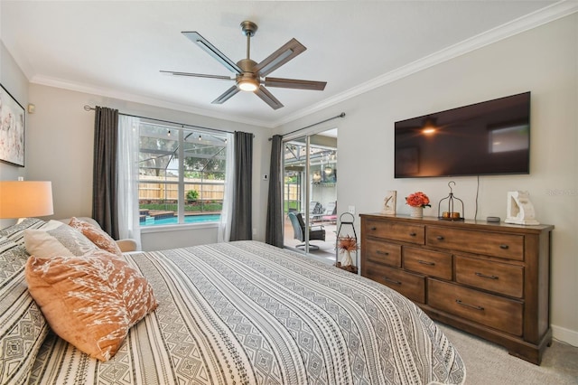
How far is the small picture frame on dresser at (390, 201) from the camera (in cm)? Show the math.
Opposite edges: (390, 190), (389, 214)
Real size ≈ 28.5 cm
Size in pixels = √((390 - 389)² + (214 - 190)²) = 24 px
Focal length ≈ 250 px
Distance = focal length × real size / size in pixels = 250 × 28.5 / 24 = 296.9 cm
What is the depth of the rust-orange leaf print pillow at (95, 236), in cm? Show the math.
Opposite edges: (72, 217), (121, 255)
Real size ≈ 45.8 cm
Size in pixels = √((121 - 72)² + (255 - 217)²) = 62 px
Distance = focal length × real size / size in pixels = 250 × 45.8 / 62 = 184.7 cm
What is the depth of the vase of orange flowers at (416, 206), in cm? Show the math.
Opposite edges: (409, 194), (422, 217)
Real size ≈ 26.9 cm
Size in pixels = √((422 - 409)² + (217 - 194)²) = 26 px
Distance = focal length × real size / size in pixels = 250 × 26.9 / 26 = 258.7 cm
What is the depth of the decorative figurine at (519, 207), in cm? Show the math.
Opposite edges: (504, 221), (538, 221)
Real size ≈ 27.2 cm
Size in pixels = 538 - 504 = 34 px
Distance = focal length × real size / size in pixels = 250 × 27.2 / 34 = 200.0 cm
